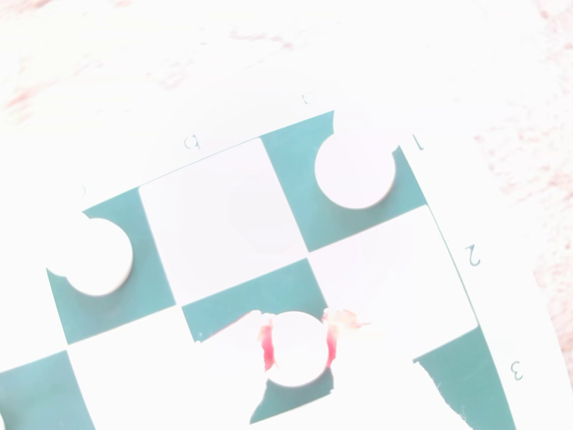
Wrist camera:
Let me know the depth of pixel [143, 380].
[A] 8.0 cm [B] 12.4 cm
[B] 12.4 cm
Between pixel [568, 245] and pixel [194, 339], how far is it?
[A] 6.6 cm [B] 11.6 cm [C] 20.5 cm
[B] 11.6 cm
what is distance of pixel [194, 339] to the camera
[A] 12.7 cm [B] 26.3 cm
[A] 12.7 cm
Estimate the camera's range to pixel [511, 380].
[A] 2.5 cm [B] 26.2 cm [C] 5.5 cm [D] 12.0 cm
[D] 12.0 cm
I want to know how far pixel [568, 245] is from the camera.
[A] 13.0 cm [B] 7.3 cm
[A] 13.0 cm
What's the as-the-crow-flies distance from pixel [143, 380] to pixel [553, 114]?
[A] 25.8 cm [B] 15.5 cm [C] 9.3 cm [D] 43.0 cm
[B] 15.5 cm
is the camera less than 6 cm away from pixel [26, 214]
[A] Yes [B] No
[B] No
